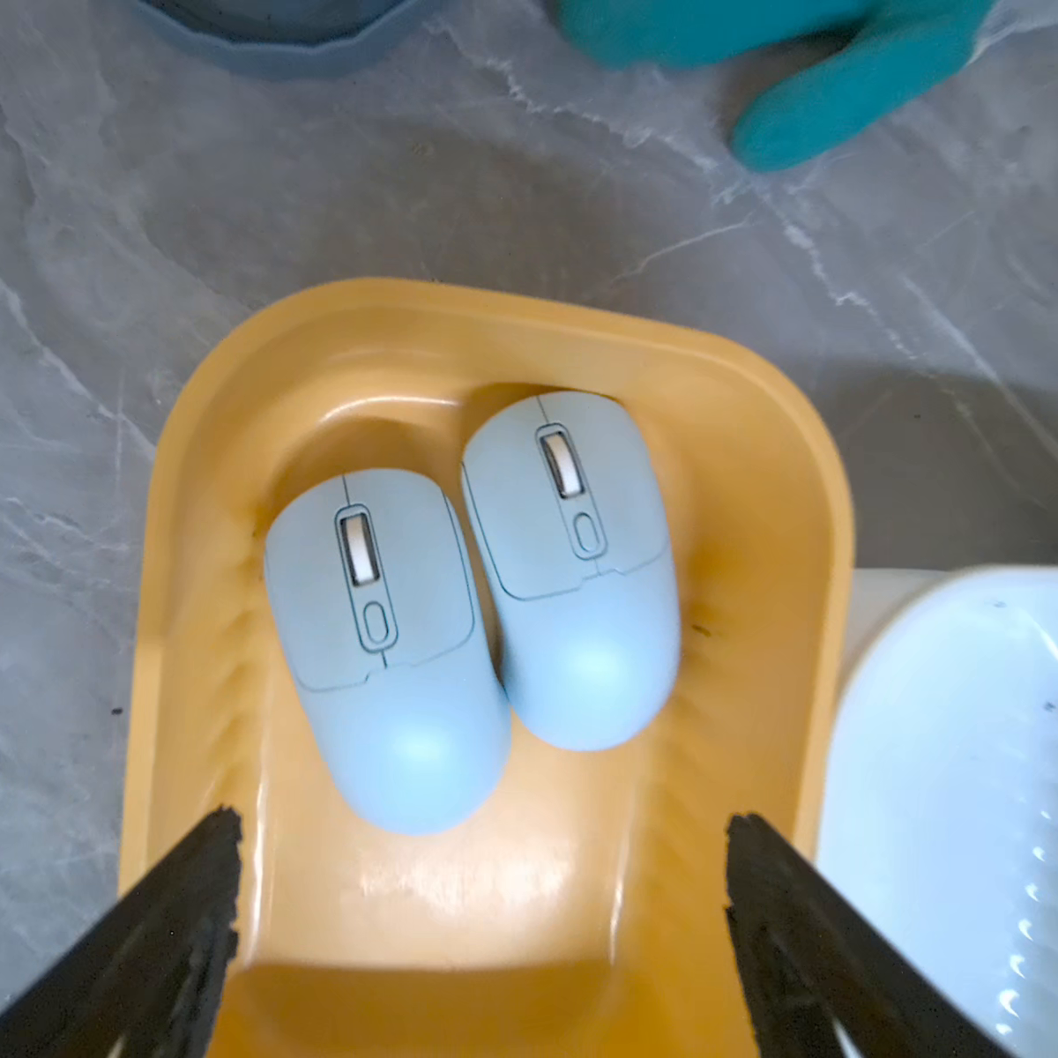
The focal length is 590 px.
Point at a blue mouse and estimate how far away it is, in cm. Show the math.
Position in the image: (366, 556)
Endpoints: (293, 678), (483, 629)
Span in pixels = sqrt((483 - 293)^2 + (678 - 629)^2) = 196 px
Physical span ≈ 5.5 cm
Distance from the camera = focal length * physical span / span in pixels = 590 * 5.5 / 196 = 16.6 cm
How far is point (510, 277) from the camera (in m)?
0.19
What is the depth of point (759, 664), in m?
0.17
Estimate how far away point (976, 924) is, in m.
0.24
